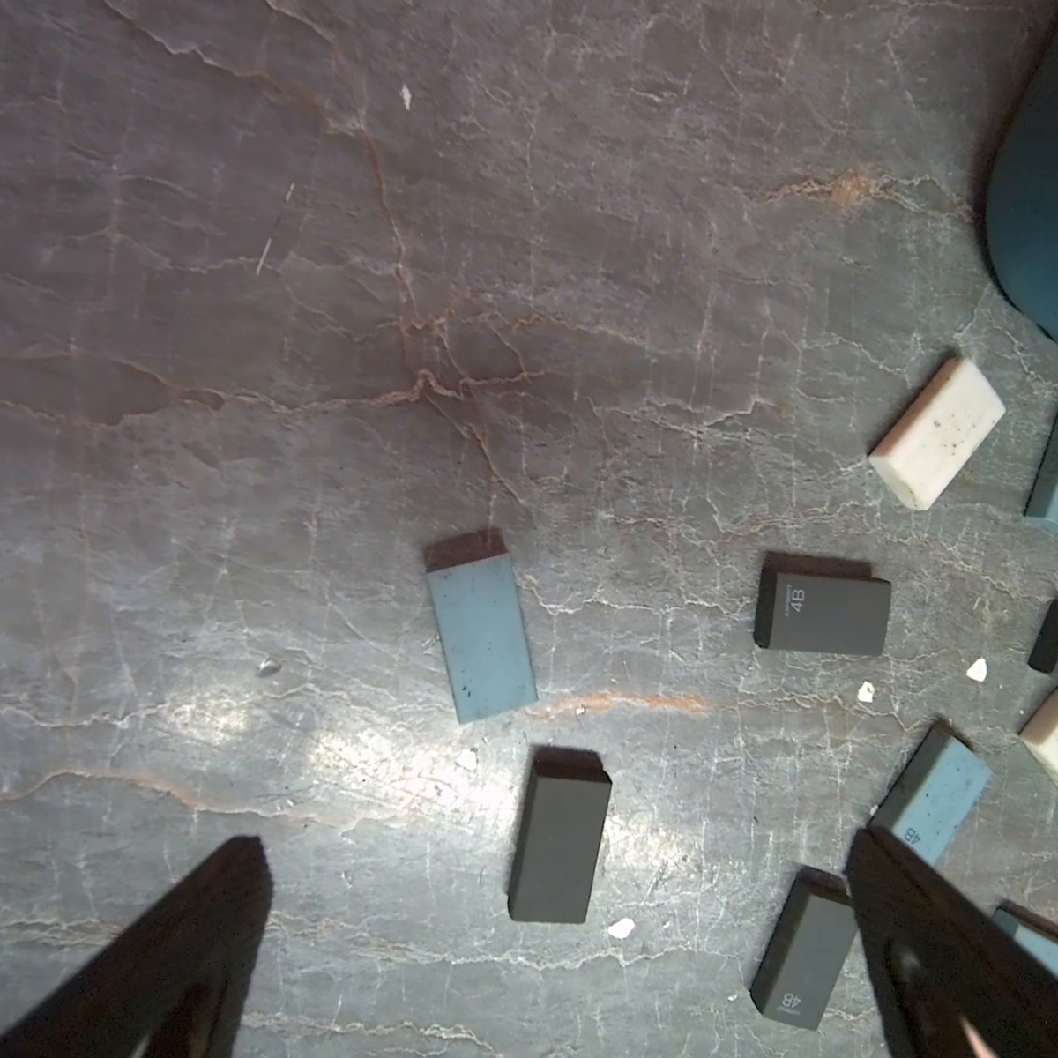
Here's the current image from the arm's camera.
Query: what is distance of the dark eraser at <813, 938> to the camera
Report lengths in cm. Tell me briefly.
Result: The dark eraser at <813, 938> is at a depth of 20.9 cm.
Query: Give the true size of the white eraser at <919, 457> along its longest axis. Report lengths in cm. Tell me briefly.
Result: In real life, the white eraser at <919, 457> is about 4.7 cm long.
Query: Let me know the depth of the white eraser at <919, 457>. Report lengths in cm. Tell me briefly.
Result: In camera coordinates, the white eraser at <919, 457> has a depth of 19.9 cm.
